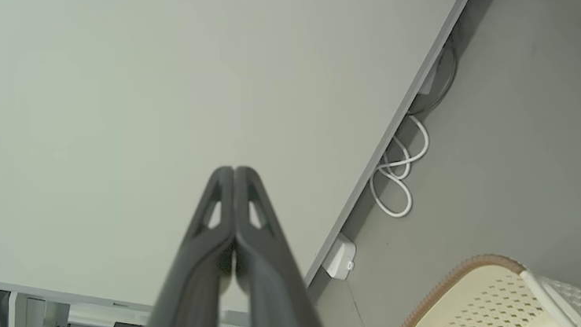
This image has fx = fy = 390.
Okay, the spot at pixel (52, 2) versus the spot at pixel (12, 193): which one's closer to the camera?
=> It looks like the spot at pixel (52, 2) is nearer.
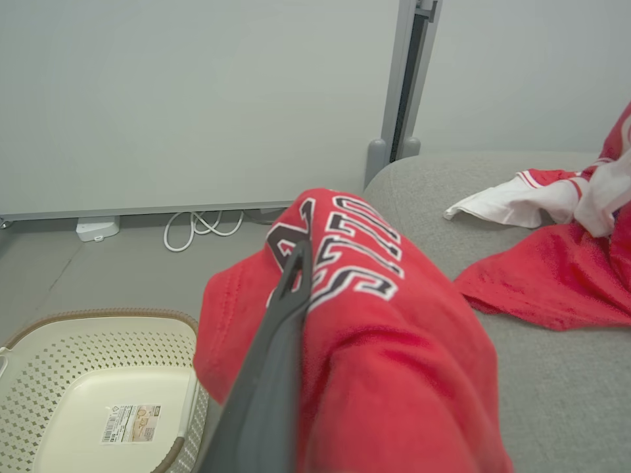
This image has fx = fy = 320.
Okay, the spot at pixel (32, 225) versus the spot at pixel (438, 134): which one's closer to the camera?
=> It looks like the spot at pixel (438, 134) is nearer.
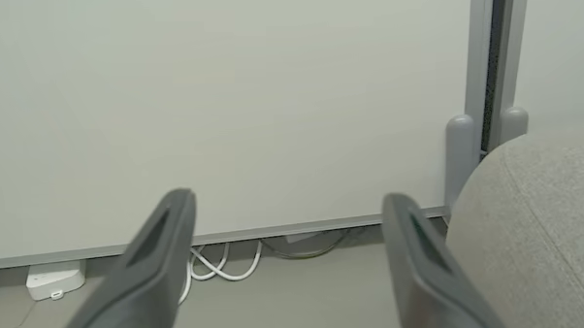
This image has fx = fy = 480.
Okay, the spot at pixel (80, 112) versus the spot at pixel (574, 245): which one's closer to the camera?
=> It looks like the spot at pixel (574, 245) is nearer.
